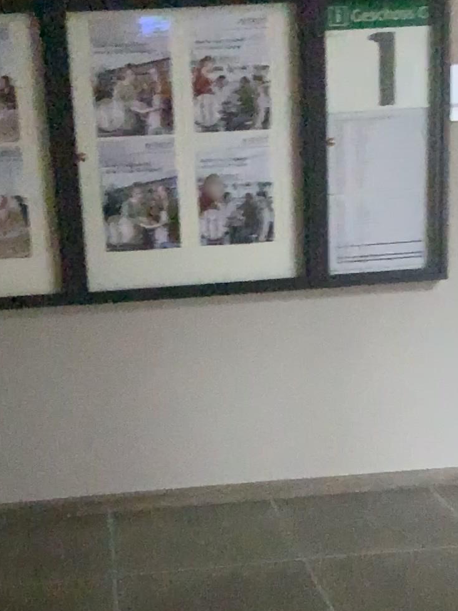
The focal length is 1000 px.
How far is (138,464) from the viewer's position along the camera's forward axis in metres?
4.08

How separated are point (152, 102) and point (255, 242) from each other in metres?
0.67

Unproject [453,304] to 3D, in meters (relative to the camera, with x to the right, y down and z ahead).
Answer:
(0.92, 0.00, 4.16)

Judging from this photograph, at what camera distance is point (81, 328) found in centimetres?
397

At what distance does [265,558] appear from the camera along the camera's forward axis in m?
3.50

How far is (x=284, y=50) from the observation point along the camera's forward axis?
12.8 ft

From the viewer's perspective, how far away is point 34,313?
12.9 ft

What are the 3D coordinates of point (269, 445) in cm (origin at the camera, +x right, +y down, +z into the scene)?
(17, 58, 415)

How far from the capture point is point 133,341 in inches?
158

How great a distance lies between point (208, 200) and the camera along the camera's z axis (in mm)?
3958

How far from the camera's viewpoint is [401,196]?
4.06 meters

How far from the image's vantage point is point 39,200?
151 inches

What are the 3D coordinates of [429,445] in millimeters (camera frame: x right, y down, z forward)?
(853, 594, 4237)
